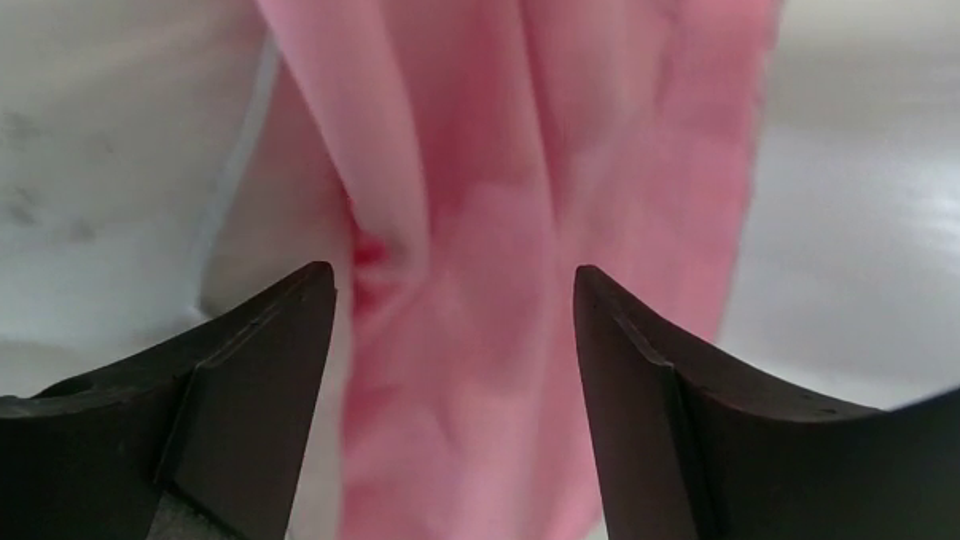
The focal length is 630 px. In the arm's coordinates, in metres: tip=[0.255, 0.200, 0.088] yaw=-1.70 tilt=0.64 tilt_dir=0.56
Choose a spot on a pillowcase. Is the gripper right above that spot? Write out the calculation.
Pillowcase: pixel (494, 219)
Spot straight below the gripper: (493, 239)
Error right in the image ~ 0.000 m
Error up in the image ~ 0.005 m
Image right, in the arm's axes = (cos(yaw), sin(yaw)) = (cos(-1.70), sin(-1.70)) = (-0.129, -0.992)
Image up, in the arm's axes = (-sin(yaw), cos(yaw)) = (0.992, -0.129)
Move = error right * image right + error up * image up = 0.000 * (-0.129, -0.992) + 0.005 * (0.992, -0.129) = (0.005, -0.001) m
New position = tip + move = (0.255, 0.200) + (0.005, -0.001) = (0.260, 0.199) m
Distance to move = sqrt(0.005**2 + (-0.001)**2) = 0.005 m
Lined up (within 0.02 m)? 0.005 < 0.02, so yes
